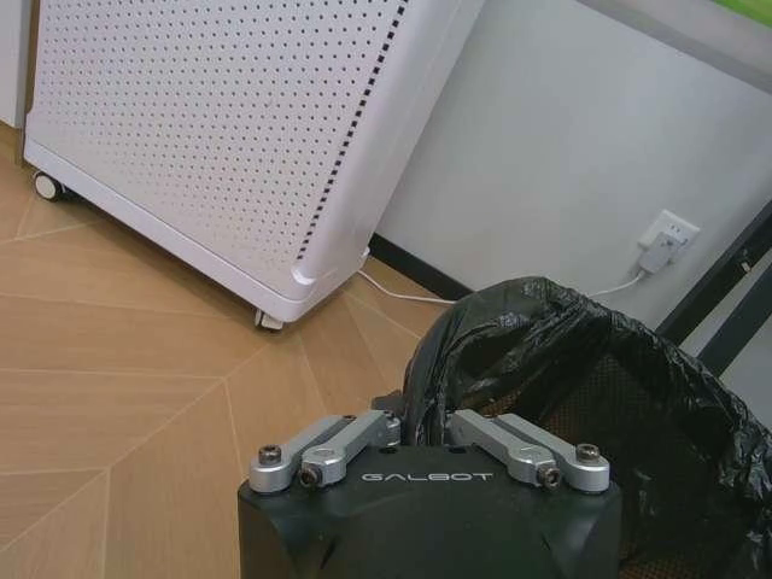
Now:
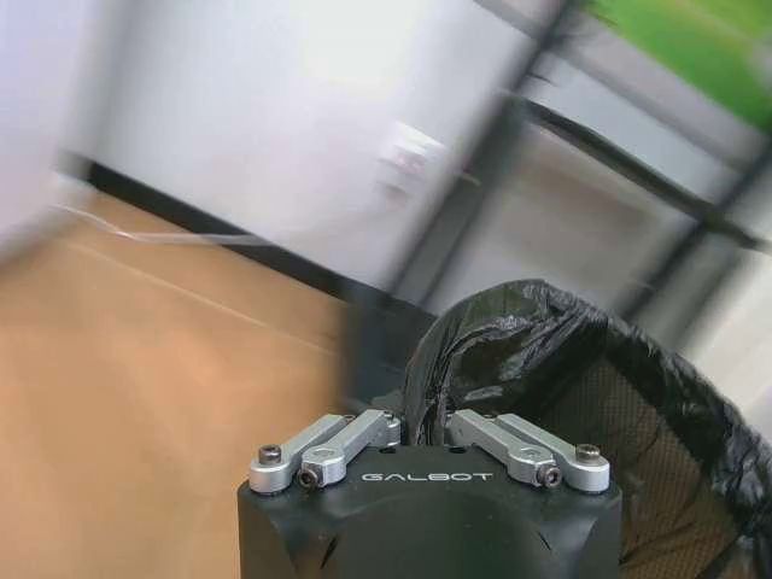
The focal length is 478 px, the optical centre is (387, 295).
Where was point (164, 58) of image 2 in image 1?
[443, 149]
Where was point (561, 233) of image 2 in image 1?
out of view
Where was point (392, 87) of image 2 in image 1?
[655, 175]
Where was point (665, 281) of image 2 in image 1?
out of view
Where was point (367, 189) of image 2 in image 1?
[614, 271]
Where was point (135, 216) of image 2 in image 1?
[395, 278]
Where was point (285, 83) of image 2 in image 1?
[546, 171]
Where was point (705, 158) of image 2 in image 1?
out of view
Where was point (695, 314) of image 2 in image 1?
out of view
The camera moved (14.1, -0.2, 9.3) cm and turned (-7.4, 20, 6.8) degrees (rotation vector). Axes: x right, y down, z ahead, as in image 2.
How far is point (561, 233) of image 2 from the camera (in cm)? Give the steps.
Match in image 1: out of view, so can't triangulate
Depth by eye ≈ 110.4 cm
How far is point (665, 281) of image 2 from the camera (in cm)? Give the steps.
Match in image 1: out of view, so can't triangulate
Depth by eye ≈ 102.1 cm
